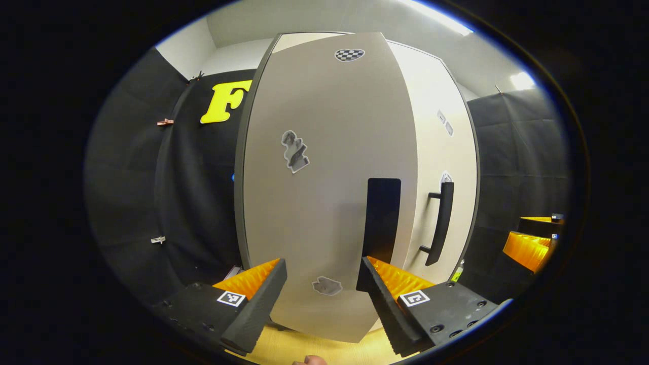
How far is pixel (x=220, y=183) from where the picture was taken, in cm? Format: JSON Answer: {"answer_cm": 71.8}
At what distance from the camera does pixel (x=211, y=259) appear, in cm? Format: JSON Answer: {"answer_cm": 69.7}
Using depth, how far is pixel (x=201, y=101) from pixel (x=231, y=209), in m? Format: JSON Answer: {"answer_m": 0.770}
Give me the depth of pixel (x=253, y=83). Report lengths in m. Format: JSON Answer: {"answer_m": 0.251}
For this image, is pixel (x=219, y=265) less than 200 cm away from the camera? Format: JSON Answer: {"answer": true}
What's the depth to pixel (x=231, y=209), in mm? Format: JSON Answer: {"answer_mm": 741}
